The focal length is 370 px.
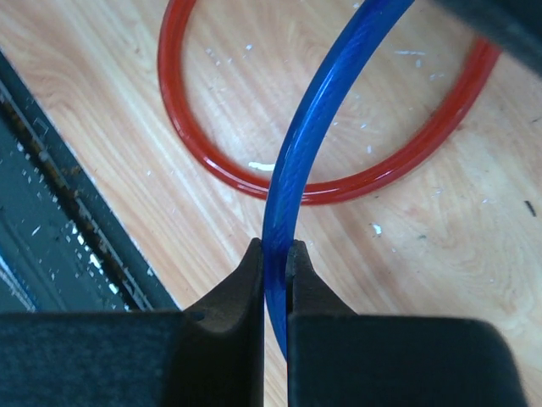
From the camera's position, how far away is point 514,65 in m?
0.18

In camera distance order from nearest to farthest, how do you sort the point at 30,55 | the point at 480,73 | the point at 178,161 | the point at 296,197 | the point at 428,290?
the point at 296,197 < the point at 480,73 < the point at 428,290 < the point at 178,161 < the point at 30,55

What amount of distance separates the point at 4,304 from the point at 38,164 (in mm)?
106

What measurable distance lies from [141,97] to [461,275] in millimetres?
226

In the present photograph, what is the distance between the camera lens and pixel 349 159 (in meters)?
0.21

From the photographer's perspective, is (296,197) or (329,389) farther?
(296,197)

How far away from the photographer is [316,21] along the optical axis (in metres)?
0.21

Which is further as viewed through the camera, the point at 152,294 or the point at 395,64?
the point at 152,294

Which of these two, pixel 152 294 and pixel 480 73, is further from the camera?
pixel 152 294

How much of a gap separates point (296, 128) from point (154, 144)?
0.501 feet

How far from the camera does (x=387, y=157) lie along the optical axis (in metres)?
0.21

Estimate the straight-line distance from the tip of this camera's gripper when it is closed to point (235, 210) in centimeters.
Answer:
8.8

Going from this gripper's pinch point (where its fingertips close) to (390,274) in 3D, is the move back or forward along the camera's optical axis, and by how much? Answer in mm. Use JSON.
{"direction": "forward", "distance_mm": 62}

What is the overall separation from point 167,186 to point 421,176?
15.8 centimetres

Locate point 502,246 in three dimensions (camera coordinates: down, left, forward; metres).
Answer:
(0.024, -0.130, 0.194)

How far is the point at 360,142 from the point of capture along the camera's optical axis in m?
0.21

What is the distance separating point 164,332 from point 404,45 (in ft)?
0.69

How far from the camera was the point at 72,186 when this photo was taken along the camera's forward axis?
0.27 metres

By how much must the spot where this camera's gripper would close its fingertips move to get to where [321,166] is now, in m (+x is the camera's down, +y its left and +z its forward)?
(-0.041, -0.026, 0.066)

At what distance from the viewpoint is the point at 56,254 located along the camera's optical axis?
0.881 feet

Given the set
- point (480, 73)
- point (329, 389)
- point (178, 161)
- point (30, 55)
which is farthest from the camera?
point (30, 55)

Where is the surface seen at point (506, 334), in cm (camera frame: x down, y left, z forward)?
(7.5, -13.5, 19.8)

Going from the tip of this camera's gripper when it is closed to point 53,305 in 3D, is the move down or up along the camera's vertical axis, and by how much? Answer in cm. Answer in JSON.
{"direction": "down", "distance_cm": 5.5}

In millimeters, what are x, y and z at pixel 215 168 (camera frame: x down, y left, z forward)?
(-22, 33, 226)

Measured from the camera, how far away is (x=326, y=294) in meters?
0.09

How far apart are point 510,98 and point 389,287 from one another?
124 millimetres

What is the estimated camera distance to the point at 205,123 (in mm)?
232
